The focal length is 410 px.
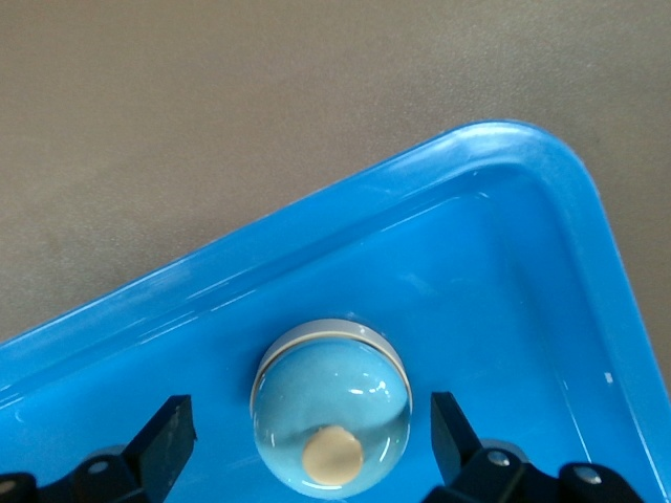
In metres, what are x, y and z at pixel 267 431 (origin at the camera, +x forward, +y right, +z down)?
(0.140, -0.024, 0.062)

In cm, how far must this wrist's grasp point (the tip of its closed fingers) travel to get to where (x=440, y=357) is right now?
5.7

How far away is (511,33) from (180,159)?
0.13m

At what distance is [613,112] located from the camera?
0.16m

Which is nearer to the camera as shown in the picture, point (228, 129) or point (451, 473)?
point (451, 473)

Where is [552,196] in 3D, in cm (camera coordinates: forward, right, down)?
(13.0, 6.9, -1.8)

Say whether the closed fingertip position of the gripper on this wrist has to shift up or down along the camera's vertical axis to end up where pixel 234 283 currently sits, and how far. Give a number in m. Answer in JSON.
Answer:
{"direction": "up", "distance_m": 0.050}

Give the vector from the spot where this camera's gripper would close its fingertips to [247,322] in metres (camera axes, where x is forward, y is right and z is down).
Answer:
(0.003, -0.026, -0.031)

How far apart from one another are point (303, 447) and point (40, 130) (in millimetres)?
154

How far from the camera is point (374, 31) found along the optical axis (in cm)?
15.0

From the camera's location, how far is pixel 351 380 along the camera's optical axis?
0.14 m

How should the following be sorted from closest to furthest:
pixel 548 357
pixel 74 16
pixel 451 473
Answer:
pixel 451 473 → pixel 74 16 → pixel 548 357

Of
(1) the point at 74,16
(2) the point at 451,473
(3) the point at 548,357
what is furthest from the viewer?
(3) the point at 548,357

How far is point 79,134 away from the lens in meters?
0.15

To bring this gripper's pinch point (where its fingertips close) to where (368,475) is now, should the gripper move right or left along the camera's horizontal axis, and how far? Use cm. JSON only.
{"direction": "right", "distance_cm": 2.1}

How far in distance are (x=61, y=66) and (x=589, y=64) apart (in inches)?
7.86

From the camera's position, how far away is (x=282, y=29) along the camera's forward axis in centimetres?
14.9

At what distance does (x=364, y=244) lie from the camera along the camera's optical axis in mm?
162

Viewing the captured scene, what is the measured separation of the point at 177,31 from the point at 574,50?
0.489 ft

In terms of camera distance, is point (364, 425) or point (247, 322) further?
point (247, 322)

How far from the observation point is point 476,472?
0.325 feet

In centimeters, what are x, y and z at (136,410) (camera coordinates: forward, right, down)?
(17.3, -8.6, 6.8)

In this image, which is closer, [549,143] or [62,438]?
[549,143]

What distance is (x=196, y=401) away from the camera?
17.3 cm

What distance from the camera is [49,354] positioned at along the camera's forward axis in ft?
0.45

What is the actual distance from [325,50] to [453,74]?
0.05 metres
